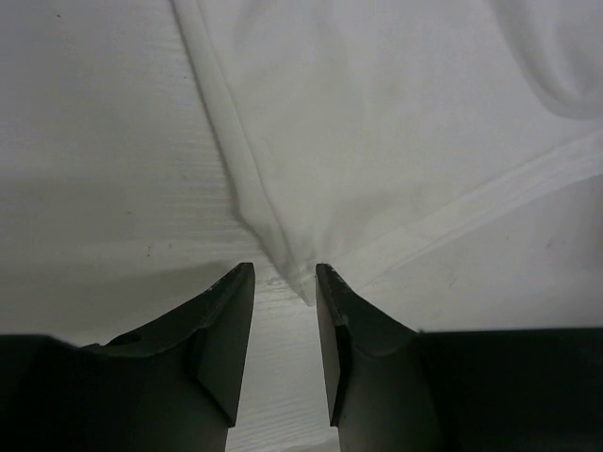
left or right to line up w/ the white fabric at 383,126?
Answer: Right
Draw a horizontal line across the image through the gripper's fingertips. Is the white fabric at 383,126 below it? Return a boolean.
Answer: False
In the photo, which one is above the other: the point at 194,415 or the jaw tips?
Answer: The jaw tips
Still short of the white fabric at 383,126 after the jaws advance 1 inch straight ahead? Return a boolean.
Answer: True
